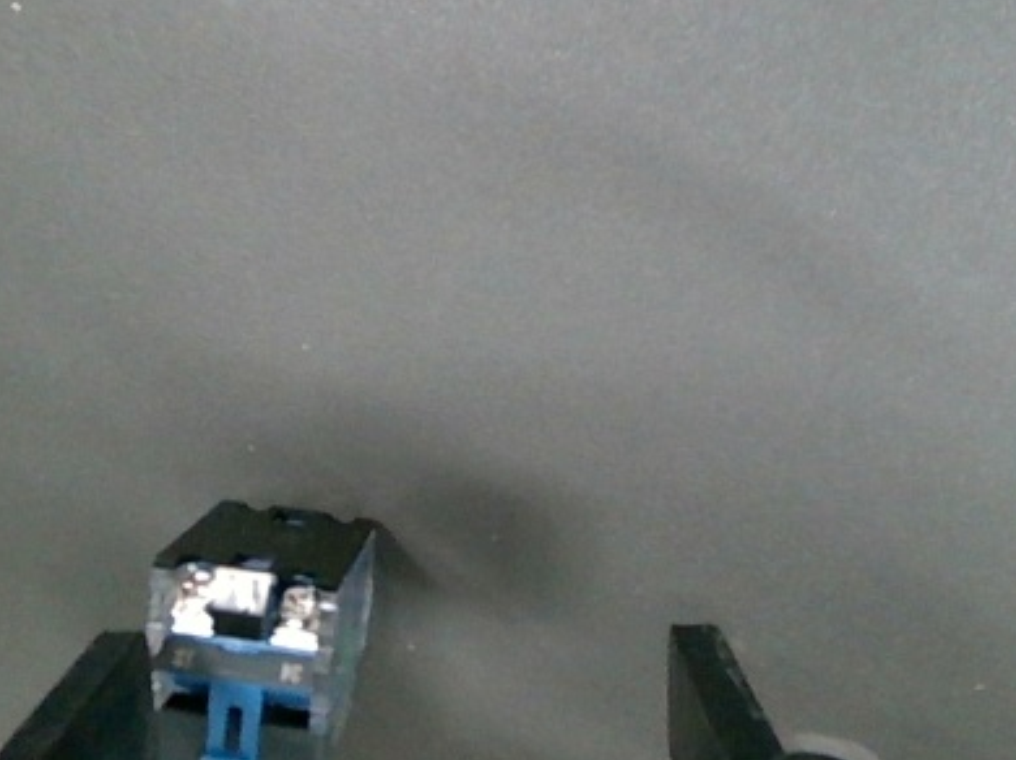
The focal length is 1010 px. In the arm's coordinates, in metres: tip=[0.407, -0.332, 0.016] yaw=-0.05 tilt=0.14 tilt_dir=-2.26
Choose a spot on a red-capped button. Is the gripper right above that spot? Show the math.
Red-capped button: at (251, 691)
Spot straight below the gripper: (434, 626)
Offset right in the image ≈ -0.023 m
Offset up in the image ≈ 0.008 m (as if seen from straight overhead; perspective puts the point's pixel below the landing spot)
Image right, in the arm's axes = (cos(yaw), sin(yaw)) = (cos(-0.05), sin(-0.05)) = (0.999, -0.050)
Image up, in the arm's axes = (-sin(yaw), cos(yaw)) = (0.050, 0.999)
Move = offset right × image right + offset up × image up = -0.023 × (0.999, -0.050) + 0.008 × (0.050, 0.999) = (-0.023, 0.009) m
Goal = tip + move = (0.407, -0.332) + (-0.023, 0.009) = (0.384, -0.323) m
Length of the move = √((-0.023)² + 0.009²) = 0.025 m
Lined up (within 0.02 m)? 0.025 ≥ 0.02, so no
